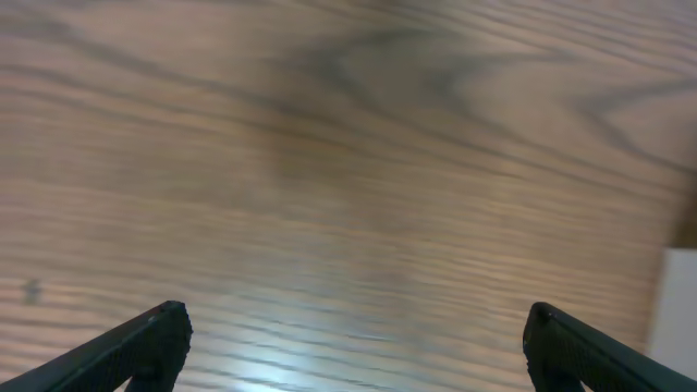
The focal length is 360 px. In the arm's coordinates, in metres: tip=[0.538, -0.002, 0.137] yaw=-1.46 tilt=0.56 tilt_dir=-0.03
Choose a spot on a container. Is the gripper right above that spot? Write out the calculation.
Container: at (677, 317)
Where the gripper would land: (330, 267)
Gap right in the picture ≈ 0.240 m
Gap up in the picture ≈ -0.033 m
Picture right, in the arm's axes = (cos(yaw), sin(yaw)) = (cos(-1.46), sin(-1.46)) = (0.111, -0.994)
Picture up, in the arm's axes = (-sin(yaw), cos(yaw)) = (0.994, 0.111)
Move = gap right · picture right + gap up · picture up = 0.240 · (0.111, -0.994) + (-0.033) · (0.994, 0.111) = (-0.006, -0.242) m
Target = tip + move = (0.538, -0.002) + (-0.006, -0.242) = (0.532, -0.244) m
Distance to move = √((-0.006)² + (-0.242)²) = 0.242 m
Lined up (within 0.02 m)? 0.242 ≥ 0.02, so no
